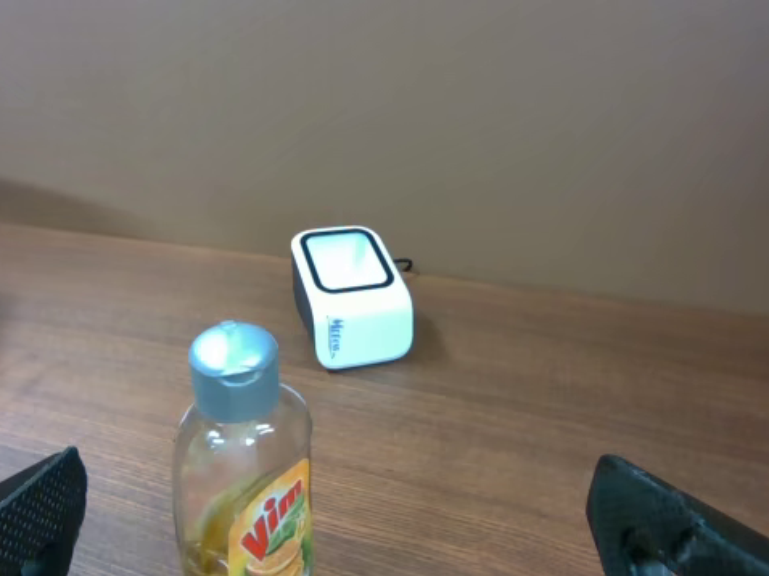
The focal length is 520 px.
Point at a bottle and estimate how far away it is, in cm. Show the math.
Pixel: (240, 472)
Edge pixels: (174, 451), (309, 449)
Size in pixels = sqrt((309 - 174)^2 + (451 - 449)^2) = 135 px
Real size: about 5.2 cm
Distance = focal length * real size / size in pixels = 520 * 5.2 / 135 = 20.0 cm
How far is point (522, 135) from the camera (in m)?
0.539
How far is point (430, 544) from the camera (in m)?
0.297
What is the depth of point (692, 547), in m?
0.068
